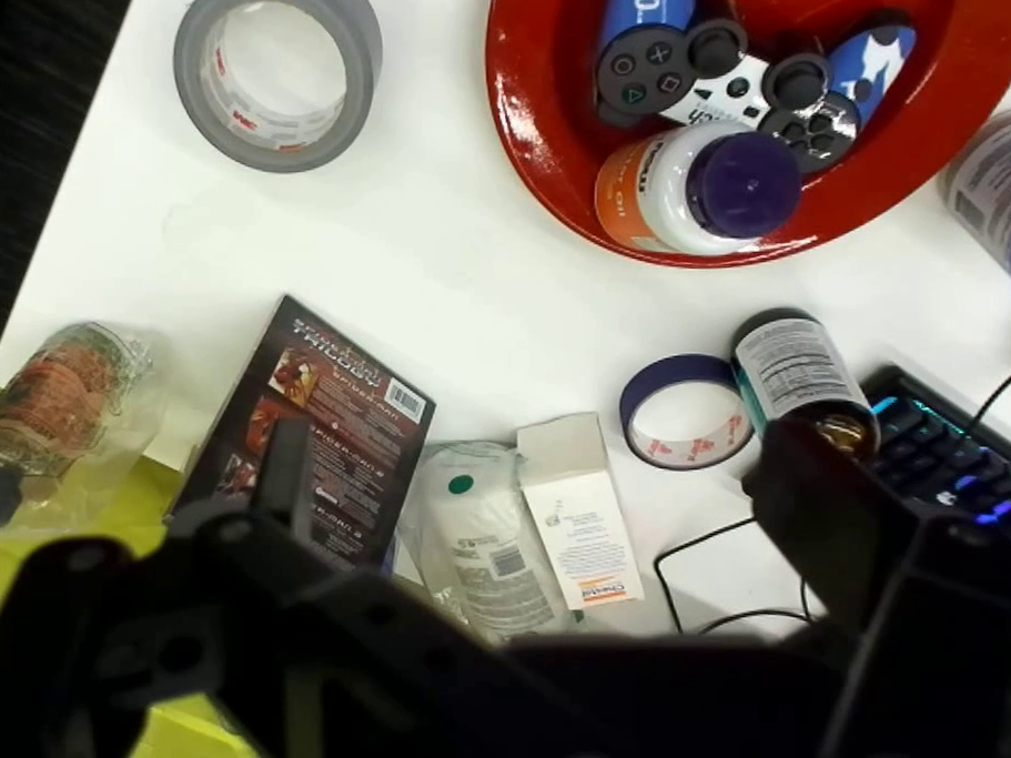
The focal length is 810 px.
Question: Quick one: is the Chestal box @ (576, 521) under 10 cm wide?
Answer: yes

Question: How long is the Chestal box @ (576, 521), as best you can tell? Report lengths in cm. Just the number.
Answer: 14.7

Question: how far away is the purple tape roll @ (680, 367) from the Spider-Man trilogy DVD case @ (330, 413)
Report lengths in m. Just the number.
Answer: 0.238

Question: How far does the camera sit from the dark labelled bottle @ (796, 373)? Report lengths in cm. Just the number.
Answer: 46.6

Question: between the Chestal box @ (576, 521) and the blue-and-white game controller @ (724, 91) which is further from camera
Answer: Chestal box

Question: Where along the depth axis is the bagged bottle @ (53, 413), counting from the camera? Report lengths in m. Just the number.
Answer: 0.513

